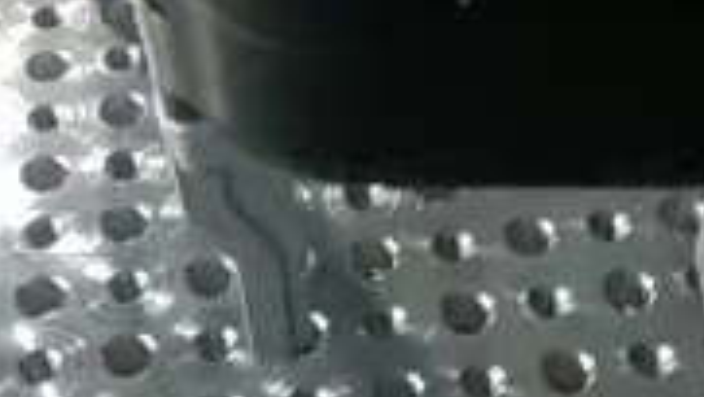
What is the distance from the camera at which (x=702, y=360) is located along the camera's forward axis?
0.627 ft

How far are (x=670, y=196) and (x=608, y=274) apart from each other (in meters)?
0.022

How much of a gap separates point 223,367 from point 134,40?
0.268ft

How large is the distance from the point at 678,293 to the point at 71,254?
0.347ft

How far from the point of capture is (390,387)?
0.625 ft

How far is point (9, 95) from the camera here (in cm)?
23.7

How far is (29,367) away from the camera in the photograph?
0.196 metres

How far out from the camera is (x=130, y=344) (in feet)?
0.652

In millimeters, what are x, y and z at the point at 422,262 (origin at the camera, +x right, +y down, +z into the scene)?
(12, 11, 206)

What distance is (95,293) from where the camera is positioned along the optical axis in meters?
0.205

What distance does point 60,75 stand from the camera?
0.785ft

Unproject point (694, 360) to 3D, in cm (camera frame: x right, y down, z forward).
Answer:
(5.6, 2.7, 19.1)

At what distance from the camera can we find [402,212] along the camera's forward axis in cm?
21.4

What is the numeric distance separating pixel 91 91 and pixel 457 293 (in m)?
0.085

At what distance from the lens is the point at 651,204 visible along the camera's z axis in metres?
0.212

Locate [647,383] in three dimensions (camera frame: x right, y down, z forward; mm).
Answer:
(48, 30, 188)

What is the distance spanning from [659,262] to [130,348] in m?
0.092
